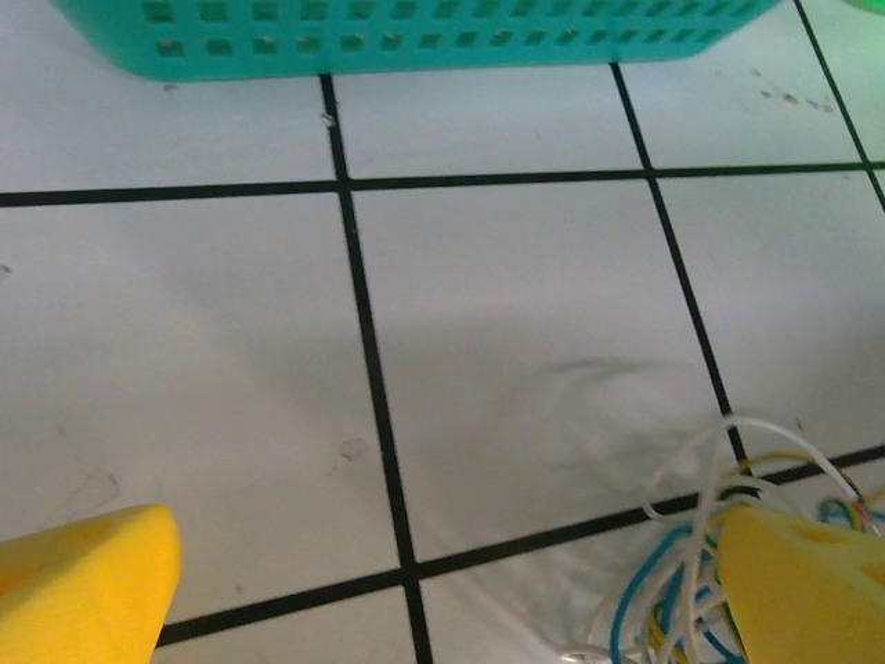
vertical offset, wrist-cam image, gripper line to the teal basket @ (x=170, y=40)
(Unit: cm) That's 7.7cm up, gripper frame.
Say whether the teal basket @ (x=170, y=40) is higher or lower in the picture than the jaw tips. In the picture, the teal basket @ (x=170, y=40) appears higher than the jaw tips.
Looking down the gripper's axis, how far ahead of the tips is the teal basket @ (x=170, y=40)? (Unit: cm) Roughly 6.9cm ahead of the tips.
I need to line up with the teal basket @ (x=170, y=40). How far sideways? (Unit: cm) Roughly 6.2cm left for the teal basket @ (x=170, y=40).
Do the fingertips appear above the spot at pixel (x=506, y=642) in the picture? Yes.
